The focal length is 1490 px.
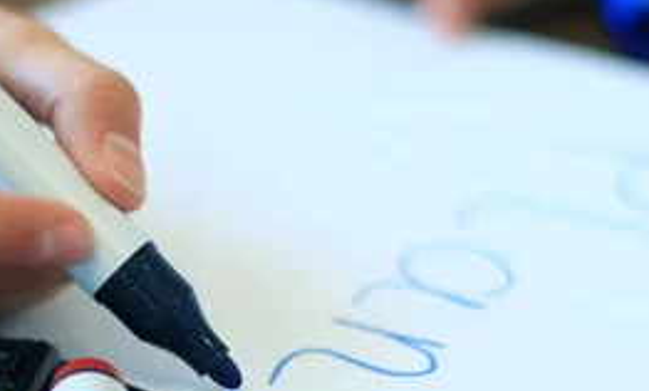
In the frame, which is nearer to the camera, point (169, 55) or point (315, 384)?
point (315, 384)

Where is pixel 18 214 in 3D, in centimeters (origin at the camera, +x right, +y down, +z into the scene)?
(-7, 0, 33)

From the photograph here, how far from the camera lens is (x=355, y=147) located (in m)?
0.46

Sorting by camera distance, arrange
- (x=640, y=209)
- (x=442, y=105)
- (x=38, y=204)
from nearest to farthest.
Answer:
(x=38, y=204)
(x=640, y=209)
(x=442, y=105)

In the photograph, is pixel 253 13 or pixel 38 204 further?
pixel 253 13

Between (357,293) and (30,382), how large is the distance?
0.09 metres

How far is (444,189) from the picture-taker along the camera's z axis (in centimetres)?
43

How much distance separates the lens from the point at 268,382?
0.34m

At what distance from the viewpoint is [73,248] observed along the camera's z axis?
33 centimetres

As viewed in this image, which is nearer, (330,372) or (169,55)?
(330,372)

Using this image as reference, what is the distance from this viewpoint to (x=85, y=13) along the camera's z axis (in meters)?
0.56

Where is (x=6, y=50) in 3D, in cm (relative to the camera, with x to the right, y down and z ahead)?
(-8, -4, 39)

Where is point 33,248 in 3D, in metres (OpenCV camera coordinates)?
(-0.06, 0.01, 0.33)

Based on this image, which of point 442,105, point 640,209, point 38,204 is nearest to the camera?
point 38,204

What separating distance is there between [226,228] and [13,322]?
67mm

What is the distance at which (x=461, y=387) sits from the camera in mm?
337

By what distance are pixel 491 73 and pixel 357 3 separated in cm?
8

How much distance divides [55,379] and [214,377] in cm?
4

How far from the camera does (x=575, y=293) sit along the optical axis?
373 millimetres

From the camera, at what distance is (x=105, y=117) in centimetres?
36

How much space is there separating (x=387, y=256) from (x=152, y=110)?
12cm

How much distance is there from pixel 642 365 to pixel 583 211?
0.08m

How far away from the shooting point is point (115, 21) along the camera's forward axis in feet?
1.81
